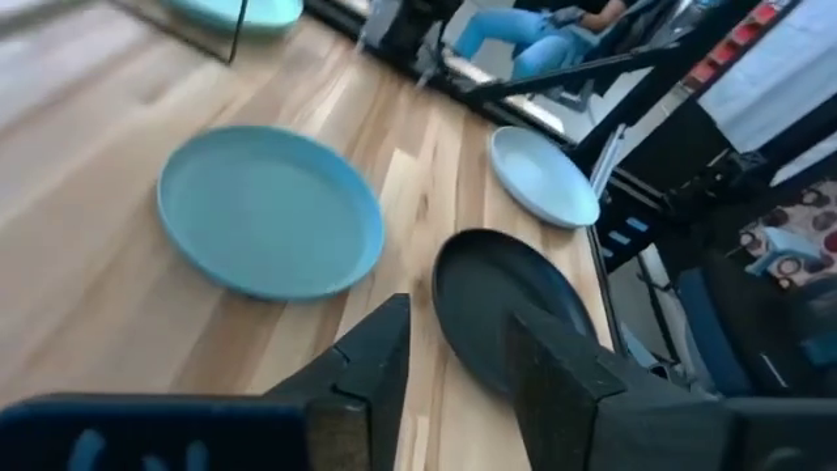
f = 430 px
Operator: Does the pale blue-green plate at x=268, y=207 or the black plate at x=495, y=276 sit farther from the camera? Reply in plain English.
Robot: That would be the black plate.
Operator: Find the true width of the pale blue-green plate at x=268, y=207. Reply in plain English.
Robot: I'd estimate 18.5 centimeters.
